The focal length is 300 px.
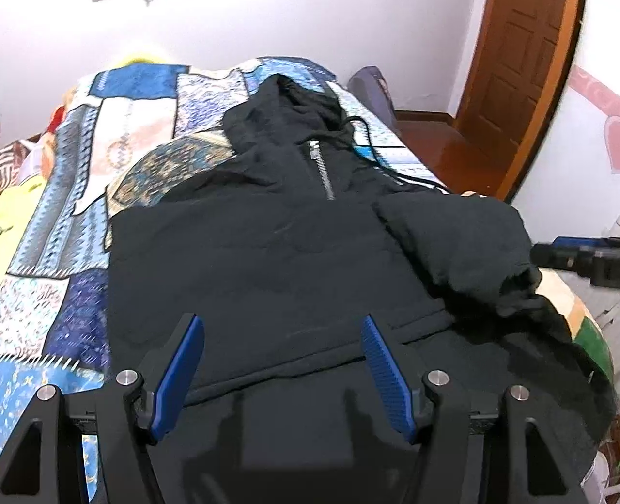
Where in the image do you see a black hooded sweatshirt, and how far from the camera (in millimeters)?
[263, 260], 269 millimeters

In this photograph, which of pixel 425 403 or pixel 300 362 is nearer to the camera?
pixel 425 403

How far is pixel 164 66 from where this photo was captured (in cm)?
55.9

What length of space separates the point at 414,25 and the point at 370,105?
672 millimetres

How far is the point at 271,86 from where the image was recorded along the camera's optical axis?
0.45m

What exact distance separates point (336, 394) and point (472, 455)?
12.3cm

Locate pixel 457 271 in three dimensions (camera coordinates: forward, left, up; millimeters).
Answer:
(247, -134, -18)

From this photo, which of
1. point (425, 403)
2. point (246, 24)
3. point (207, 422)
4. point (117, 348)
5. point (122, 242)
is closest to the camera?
point (425, 403)

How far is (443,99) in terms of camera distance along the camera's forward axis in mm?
1857

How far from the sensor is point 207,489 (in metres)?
0.14

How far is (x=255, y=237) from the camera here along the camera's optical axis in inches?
11.09

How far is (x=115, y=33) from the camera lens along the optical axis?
0.83m

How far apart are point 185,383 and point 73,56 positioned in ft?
5.03

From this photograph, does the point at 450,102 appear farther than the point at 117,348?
Yes

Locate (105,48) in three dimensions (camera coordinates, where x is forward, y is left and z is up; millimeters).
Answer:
(856, 891, 915)

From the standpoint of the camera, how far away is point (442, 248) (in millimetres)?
269

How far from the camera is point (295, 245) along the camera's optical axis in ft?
0.94

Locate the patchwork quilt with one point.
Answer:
(128, 125)

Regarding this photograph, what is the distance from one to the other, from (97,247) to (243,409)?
0.32m
